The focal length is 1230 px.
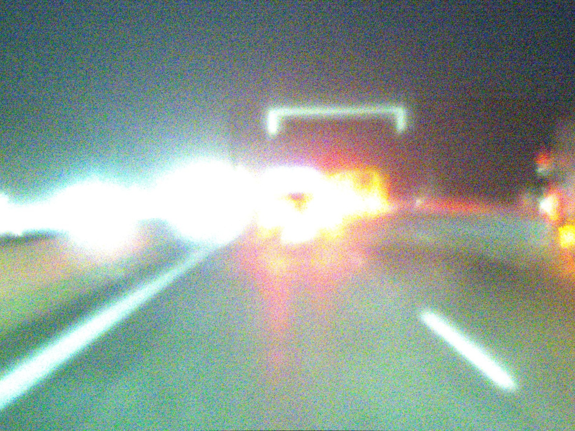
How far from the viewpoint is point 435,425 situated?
314 inches

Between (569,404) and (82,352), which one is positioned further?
(82,352)

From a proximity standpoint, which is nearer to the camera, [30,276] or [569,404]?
[569,404]

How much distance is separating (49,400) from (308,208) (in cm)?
2169

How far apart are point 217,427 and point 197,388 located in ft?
5.20

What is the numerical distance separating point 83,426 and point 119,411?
0.80m

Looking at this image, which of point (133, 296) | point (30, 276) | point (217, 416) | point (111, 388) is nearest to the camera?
point (217, 416)

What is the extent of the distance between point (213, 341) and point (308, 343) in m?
0.96

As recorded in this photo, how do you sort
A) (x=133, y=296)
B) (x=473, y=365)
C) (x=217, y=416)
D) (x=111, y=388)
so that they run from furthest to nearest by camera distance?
(x=133, y=296)
(x=473, y=365)
(x=111, y=388)
(x=217, y=416)

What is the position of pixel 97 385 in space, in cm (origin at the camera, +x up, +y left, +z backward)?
(-130, 146, -946)

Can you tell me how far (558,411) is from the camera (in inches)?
334

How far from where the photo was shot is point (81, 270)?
18678mm

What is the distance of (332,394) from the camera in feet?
30.5

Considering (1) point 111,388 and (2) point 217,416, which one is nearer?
(2) point 217,416

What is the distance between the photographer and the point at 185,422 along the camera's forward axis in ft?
26.6

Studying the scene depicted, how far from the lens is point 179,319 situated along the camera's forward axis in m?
13.9

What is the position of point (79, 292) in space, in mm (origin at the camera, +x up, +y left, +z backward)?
(-1089, 2973, -17589)

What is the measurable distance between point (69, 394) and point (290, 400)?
5.69 ft

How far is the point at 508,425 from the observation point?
790 cm

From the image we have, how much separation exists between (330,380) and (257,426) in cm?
206

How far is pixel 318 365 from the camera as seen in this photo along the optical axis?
10.7 metres

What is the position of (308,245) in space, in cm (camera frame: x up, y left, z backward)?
(-76, -52, -3072)

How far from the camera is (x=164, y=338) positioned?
12.9 m
